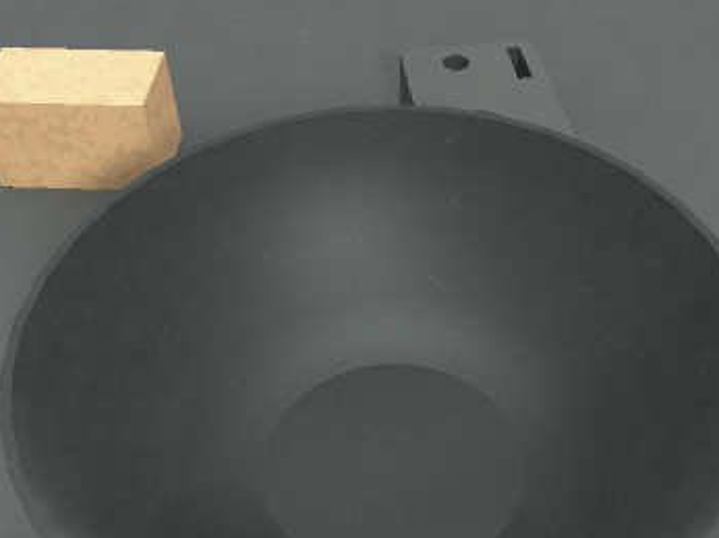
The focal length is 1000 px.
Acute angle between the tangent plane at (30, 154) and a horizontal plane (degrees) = 90
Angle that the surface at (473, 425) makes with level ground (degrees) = 0
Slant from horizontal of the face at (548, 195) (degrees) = 66
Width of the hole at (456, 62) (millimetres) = 11
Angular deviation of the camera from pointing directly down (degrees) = 46
